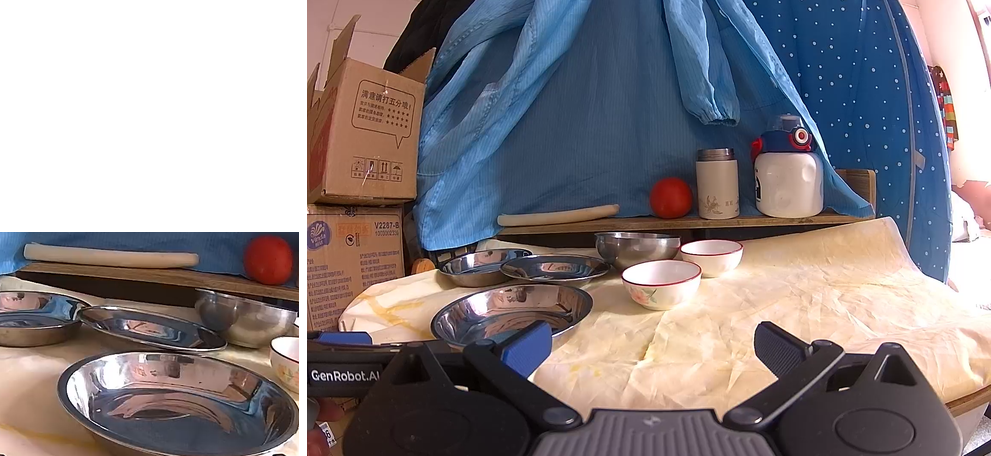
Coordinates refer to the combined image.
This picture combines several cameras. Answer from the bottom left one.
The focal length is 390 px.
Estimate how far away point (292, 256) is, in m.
0.491
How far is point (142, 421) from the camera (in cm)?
27.2
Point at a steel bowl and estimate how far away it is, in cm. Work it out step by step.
Location: (245, 316)
Edge pixels: (195, 308), (285, 334)
Apparent size = √((285 − 195)² + (334 − 308)²) = 94 px
True size ≈ 10.8 cm
Depth = focal length × true size / apparent size = 390 × 10.8 / 94 = 44.8 cm
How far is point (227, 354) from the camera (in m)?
0.420
